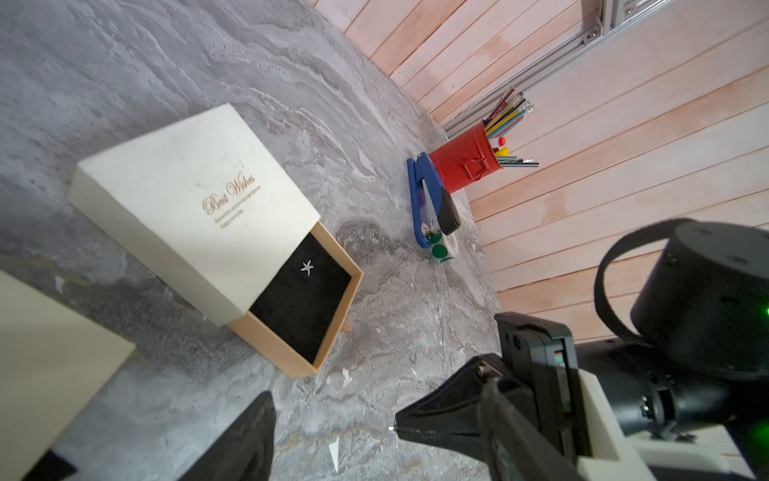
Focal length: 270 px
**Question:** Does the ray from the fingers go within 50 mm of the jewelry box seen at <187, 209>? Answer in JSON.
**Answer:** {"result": false}

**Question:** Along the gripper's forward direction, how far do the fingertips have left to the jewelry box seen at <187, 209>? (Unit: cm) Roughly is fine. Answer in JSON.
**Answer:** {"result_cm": 7}

